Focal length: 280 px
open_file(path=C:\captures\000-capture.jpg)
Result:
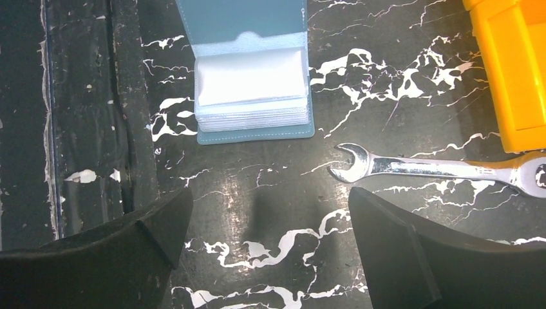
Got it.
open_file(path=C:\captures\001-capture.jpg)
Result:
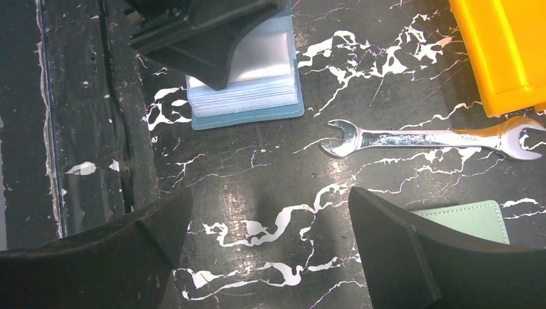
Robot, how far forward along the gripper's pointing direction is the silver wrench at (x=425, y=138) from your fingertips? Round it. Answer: 8 centimetres
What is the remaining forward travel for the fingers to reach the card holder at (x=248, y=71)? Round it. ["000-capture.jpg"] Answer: 13 centimetres
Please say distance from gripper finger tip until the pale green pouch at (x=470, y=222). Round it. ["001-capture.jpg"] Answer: 16 centimetres
